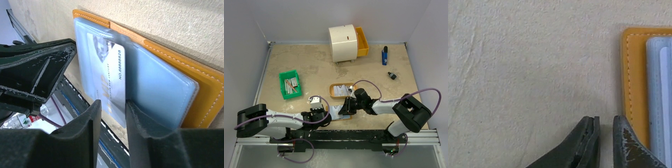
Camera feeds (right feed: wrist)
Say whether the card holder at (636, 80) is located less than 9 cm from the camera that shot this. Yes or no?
No.

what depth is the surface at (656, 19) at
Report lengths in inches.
6.2 in.

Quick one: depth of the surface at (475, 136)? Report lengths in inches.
5.8 in.

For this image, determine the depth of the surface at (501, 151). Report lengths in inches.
5.9 in.

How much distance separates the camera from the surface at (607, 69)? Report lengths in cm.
15.4 cm.

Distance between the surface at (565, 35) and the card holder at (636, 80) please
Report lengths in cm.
3.8 cm.

